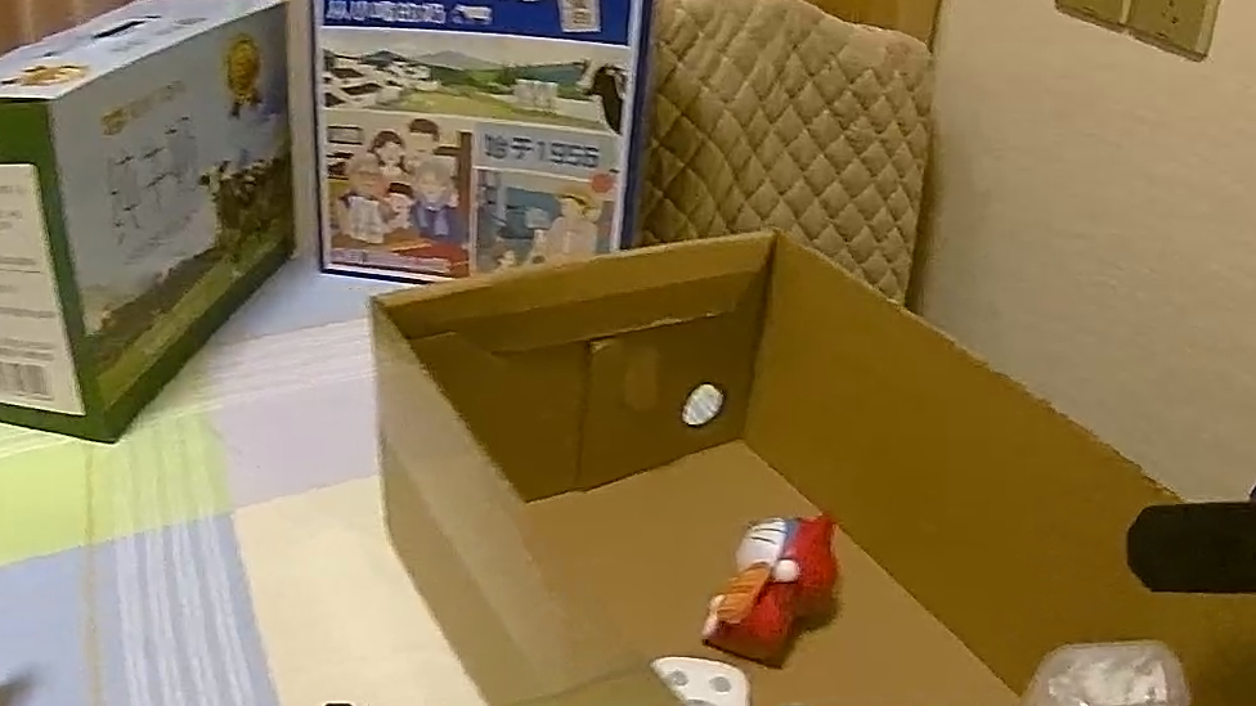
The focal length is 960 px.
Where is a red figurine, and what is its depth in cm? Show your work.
Location: (785, 580)
Endpoints: (746, 657), (809, 519)
Apparent span = sqrt((809 - 746)**2 + (657 - 519)**2) = 152 px
Physical span ~ 6.5 cm
Distance from the camera = focal length * physical span / apparent span = 960 * 6.5 / 152 = 41.1 cm
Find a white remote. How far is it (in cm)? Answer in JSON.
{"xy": [721, 684], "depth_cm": 37.4}
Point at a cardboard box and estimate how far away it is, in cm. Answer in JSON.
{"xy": [98, 185], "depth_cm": 43.5}
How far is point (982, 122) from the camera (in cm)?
85.7
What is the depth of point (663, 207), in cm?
74.3
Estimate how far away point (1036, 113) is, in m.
0.794
